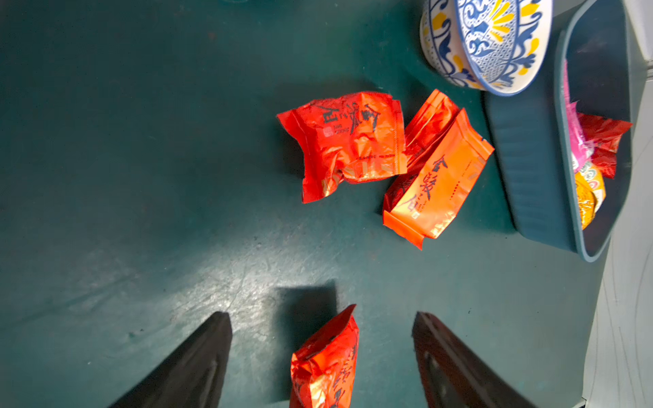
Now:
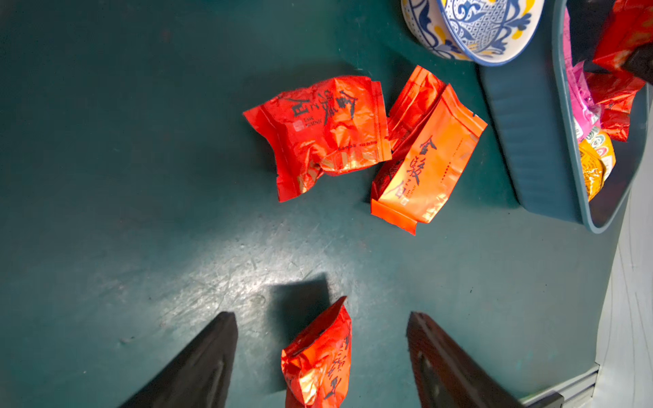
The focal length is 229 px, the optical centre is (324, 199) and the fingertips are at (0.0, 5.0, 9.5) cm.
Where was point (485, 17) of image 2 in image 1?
[494, 53]
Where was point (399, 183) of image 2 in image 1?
[412, 197]
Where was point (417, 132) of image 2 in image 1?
[432, 150]
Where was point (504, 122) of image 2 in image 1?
[505, 150]
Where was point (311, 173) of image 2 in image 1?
[335, 178]
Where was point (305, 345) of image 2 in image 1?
[316, 350]
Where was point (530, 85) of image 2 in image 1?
[531, 117]
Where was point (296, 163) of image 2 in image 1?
[322, 167]
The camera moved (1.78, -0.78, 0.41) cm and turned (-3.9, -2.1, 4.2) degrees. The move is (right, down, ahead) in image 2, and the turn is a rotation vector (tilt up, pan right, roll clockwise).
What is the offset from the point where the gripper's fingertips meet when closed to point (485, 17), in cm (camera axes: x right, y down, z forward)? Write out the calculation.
Same point in image 1: (494, 53)
Lens distortion: small
Corrected for the turn = (494, 53) rotated by (3.9, 2.1, -4.2) degrees = (504, 12)
Shift in x = 504 - 485 = 19 px
Pixels from centre = 504 - 324 = 180 px
Depth = (focal length * move right - pixels from centre * move ahead) / shift = (229 * 1.78 - 180 * 0.41) / 19 = (407.62 - 73.8) / 19 = 333.82 / 19 = 17.6 cm
Right of the camera ~ 12.5 cm
Down from the camera ~ -13.2 cm
Offset = (right, down, depth) - fingertips = (12.5, -13.2, 17.6) - (0.0, 5.0, 9.5) = (12.5, -18.2, 8.1) cm
Between the fingers? no
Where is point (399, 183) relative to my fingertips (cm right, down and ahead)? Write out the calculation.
Same point in image 1: (412, 197)
Lens distortion: small
Corrected for the turn = (412, 197) rotated by (3.9, 2.1, -4.2) degrees = (421, 174)
Shift in x = 421 - 399 = 22 px
Pixels from centre = 421 - 324 = 97 px
Depth = (focal length * move right - pixels from centre * move ahead) / shift = (229 * 1.78 - 97 * 0.41) / 22 = (407.62 - 39.77) / 22 = 367.85 / 22 = 16.7 cm
Right of the camera = (x - centre x) * depth / focal length = (399 - 324) * 16.7 / 229 = 5.5 cm
Down from the camera = (y - centre y) * depth / focal length = (183 - 199) * 16.7 / 229 = -1.2 cm
Offset = (right, down, depth) - fingertips = (5.5, -1.2, 16.7) - (0.0, 5.0, 9.5) = (5.5, -6.2, 7.2) cm
Between the fingers? no
